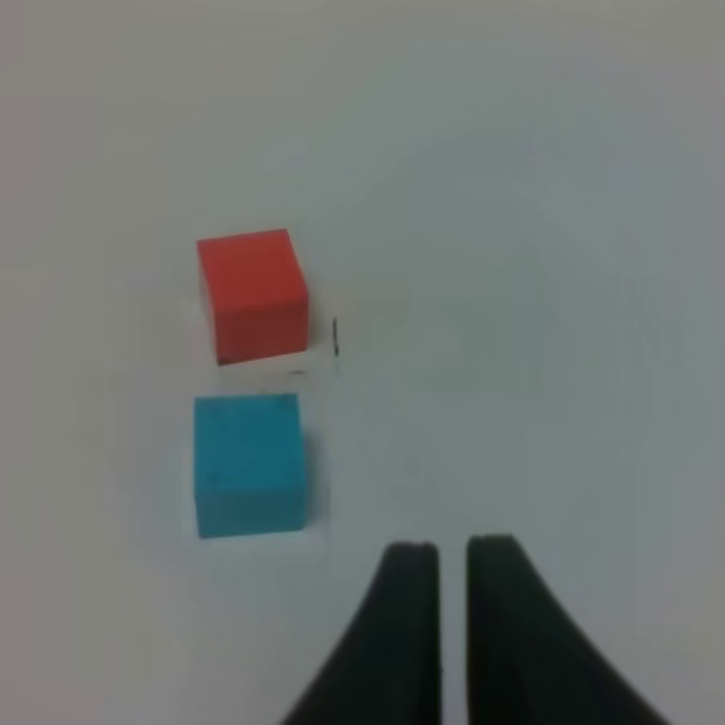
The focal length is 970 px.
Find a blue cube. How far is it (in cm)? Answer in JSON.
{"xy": [247, 438], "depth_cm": 36.4}
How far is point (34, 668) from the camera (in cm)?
33.7
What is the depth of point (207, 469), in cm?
35.6
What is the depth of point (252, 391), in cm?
42.1
